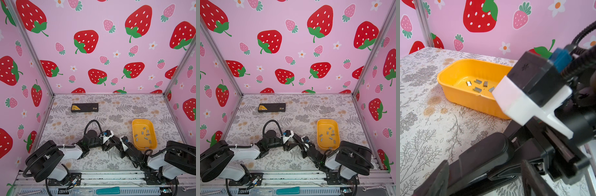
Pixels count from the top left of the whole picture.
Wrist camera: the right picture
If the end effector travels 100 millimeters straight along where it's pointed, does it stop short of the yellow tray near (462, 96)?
yes

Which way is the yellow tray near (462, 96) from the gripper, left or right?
left

